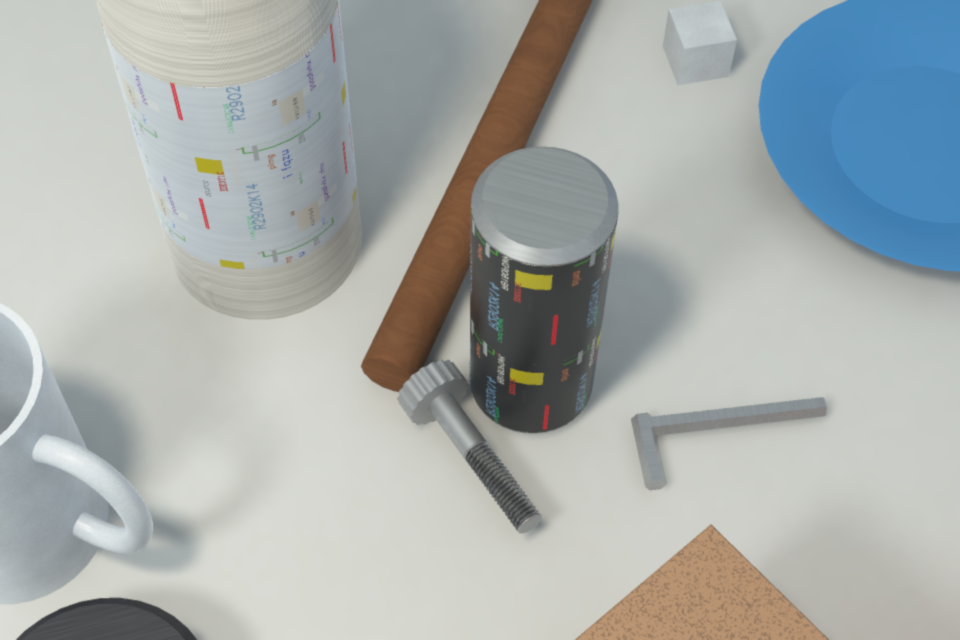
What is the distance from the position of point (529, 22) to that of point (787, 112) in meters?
0.13

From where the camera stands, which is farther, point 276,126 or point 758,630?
point 276,126

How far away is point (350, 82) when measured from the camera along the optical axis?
29.04 inches

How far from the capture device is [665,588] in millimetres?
495

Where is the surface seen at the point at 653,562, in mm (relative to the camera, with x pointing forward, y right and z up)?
(603, 70, -98)

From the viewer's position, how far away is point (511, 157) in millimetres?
543

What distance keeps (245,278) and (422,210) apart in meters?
0.10

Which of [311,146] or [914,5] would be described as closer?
[311,146]

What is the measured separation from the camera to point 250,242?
613mm

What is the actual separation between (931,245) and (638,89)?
16.2 centimetres

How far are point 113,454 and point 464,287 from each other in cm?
17.0

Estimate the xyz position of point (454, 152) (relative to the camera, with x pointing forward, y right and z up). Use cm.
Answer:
(71.5, -1.2, 8.0)

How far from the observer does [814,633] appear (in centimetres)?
48.7

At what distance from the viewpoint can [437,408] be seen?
0.62 m

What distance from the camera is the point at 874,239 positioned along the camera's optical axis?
2.195ft

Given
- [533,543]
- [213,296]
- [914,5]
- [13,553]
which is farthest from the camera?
[914,5]

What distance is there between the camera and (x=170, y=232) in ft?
2.08
